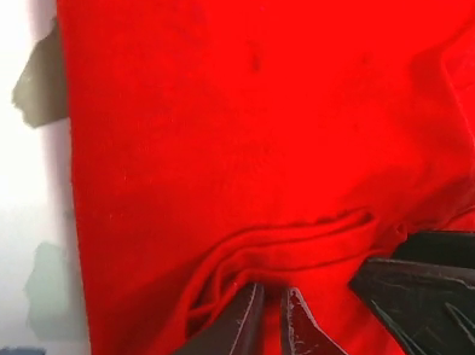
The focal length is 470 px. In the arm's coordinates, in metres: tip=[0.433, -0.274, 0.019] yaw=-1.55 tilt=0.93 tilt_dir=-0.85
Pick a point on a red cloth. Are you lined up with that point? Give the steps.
Red cloth: at (287, 89)
Going straight down, the gripper lands at: (270, 295)
Offset right in the image: about 0.009 m
Offset up in the image: about 0.063 m
Image right, in the arm's axes = (cos(yaw), sin(yaw)) = (cos(-1.55), sin(-1.55)) = (0.021, -1.000)
Image up, in the arm's axes = (-sin(yaw), cos(yaw)) = (1.000, 0.021)
Move = offset right * image right + offset up * image up = 0.009 * (0.021, -1.000) + 0.063 * (1.000, 0.021) = (0.063, -0.008) m
New position = tip + move = (0.433, -0.274) + (0.063, -0.008) = (0.496, -0.282) m
Length of the move = sqrt(0.063^2 + (-0.008)^2) = 0.064 m
Lined up (within 0.02 m)? 0.064 >= 0.02, so no
